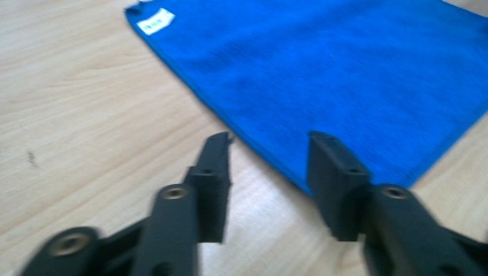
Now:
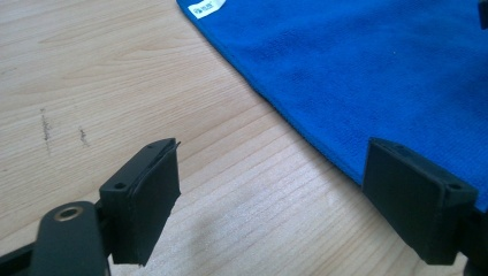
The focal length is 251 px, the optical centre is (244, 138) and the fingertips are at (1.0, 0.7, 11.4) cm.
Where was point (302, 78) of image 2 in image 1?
[245, 86]
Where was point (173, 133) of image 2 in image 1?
[122, 148]
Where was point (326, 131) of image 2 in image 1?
[266, 134]
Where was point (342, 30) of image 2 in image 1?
[283, 37]
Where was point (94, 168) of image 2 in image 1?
[43, 188]
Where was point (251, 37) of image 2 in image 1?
[198, 49]
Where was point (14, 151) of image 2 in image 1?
out of view
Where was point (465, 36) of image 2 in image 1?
[396, 36]
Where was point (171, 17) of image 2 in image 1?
[121, 35]
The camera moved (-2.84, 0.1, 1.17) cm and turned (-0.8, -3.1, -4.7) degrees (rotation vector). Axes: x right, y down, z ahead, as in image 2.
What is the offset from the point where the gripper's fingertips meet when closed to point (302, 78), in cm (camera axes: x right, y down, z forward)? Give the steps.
Match in image 1: (245, 86)
Lens distortion: small
Corrected for the turn = (245, 86) rotated by (0.8, 3.1, 4.7) degrees = (263, 83)
Parallax in x = 263 − 302 = -39 px
Pixels from centre = 263 − 244 = 19 px
Depth = (focal length × move right − pixels from centre × move ahead) / parallax = (251 × (-2.84) − 19 × 1.17) / (-39) = (-712.84 − 22.23) / (-39) = -735.07 / (-39) = 18.8 cm
Right of the camera = (x − centre x) × depth / focal length = (302 − 244) × 18.8 / 251 = 4.3 cm
Down from the camera = (y − centre y) × depth / focal length = (78 − 138) × 18.8 / 251 = -4.5 cm
From the fingertips = (right, down, depth) − fingertips = (4.3, -4.5, 18.8) − (1.0, 0.7, 11.4) = (3.3, -5.2, 7.4) cm
Is that point where the fingertips would close? no
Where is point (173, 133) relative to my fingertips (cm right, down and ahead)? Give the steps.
Match in image 1: (122, 148)
Lens distortion: small
Corrected for the turn = (122, 148) rotated by (0.8, 3.1, 4.7) degrees = (138, 135)
Parallax in x = 138 − 173 = -35 px
Pixels from centre = 138 − 244 = -106 px
Depth = (focal length × move right − pixels from centre × move ahead) / parallax = (251 × (-2.84) − (-106) × 1.17) / (-35) = (-712.84 − (-124.02)) / (-35) = -588.82 / (-35) = 16.8 cm
Right of the camera = (x − centre x) × depth / focal length = (173 − 244) × 16.8 / 251 = -4.8 cm
Down from the camera = (y − centre y) × depth / focal length = (133 − 138) × 16.8 / 251 = -0.3 cm
From the fingertips = (right, down, depth) − fingertips = (-4.8, -0.3, 16.8) − (1.0, 0.7, 11.4) = (-5.8, -1.0, 5.4) cm
Is that point where the fingertips would close? no
